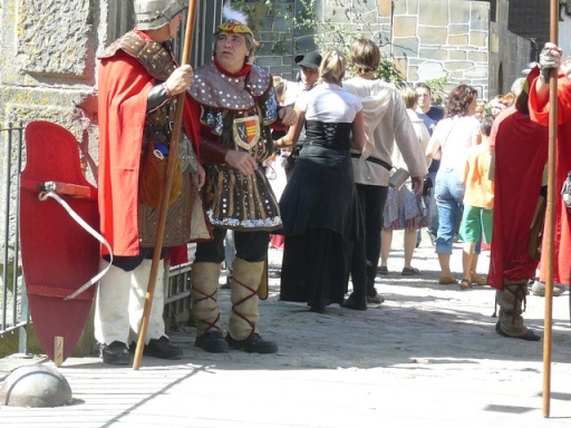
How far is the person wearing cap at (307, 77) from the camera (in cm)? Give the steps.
Edge pixels: (309, 51), (293, 103)
Real size ≈ 38.7 cm
Size in pixels = √((309 - 293)² + (103 - 51)²) = 54 px
Focal length ≈ 1990 px
Distance from the camera = focal length · real size / size in pixels = 1990 · 38.7 / 54 = 1426.2 cm
